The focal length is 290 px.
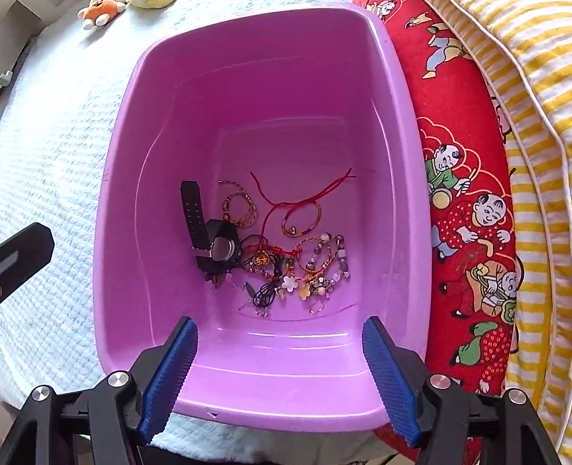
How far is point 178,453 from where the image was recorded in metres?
0.330

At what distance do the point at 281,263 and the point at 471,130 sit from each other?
0.268 m

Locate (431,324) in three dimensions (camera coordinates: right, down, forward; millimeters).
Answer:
(99, 60, 169)

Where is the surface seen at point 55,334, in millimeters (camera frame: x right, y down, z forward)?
(-459, 192, 405)

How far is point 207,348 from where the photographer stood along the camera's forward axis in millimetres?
312

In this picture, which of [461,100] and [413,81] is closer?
[461,100]

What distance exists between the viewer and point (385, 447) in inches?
11.56

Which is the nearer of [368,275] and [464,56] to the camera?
[464,56]

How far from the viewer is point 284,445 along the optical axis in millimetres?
314

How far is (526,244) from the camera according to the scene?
0.116 m

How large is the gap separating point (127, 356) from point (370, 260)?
266 millimetres

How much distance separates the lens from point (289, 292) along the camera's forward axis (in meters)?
0.352

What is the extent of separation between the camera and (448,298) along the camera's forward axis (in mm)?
162

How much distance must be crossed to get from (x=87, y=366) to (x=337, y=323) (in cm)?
44.1

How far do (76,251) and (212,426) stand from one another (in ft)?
1.254

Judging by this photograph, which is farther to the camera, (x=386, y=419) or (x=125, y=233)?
(x=125, y=233)

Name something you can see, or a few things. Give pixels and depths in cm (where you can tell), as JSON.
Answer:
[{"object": "red cord bracelet", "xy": [301, 212]}, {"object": "purple plastic tub", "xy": [115, 199], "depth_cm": 21.9}, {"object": "red printed cushion", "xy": [464, 199], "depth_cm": 15.7}, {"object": "black wristwatch", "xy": [208, 236], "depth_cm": 32.0}]

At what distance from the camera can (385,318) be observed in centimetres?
21.6
